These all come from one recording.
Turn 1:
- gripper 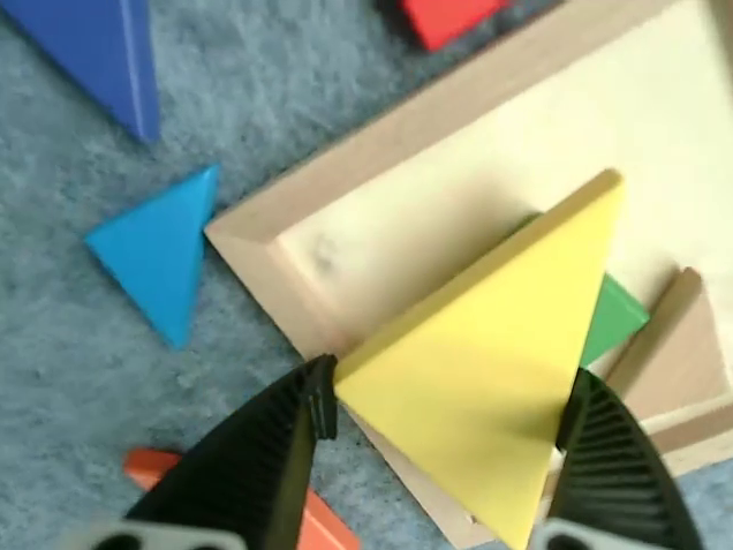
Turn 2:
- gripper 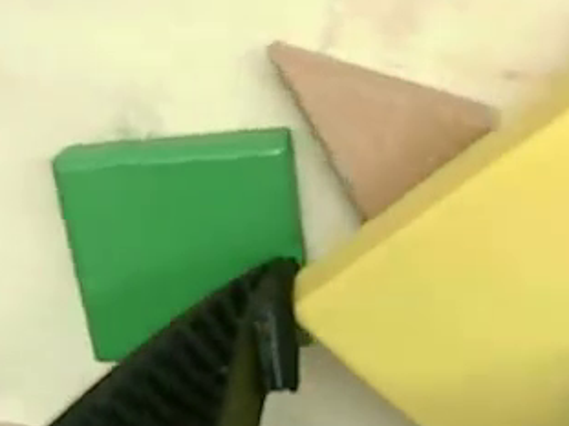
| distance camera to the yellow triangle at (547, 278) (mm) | 103 |
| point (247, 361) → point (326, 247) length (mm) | 32 |
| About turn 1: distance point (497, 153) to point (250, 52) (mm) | 55 |
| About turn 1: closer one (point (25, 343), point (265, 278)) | point (265, 278) |
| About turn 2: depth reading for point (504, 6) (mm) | 116 |
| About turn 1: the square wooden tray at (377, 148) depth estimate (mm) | 104 |
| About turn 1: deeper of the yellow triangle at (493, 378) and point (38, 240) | point (38, 240) |
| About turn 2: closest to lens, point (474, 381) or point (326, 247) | point (474, 381) |
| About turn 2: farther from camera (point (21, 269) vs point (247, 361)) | point (21, 269) |
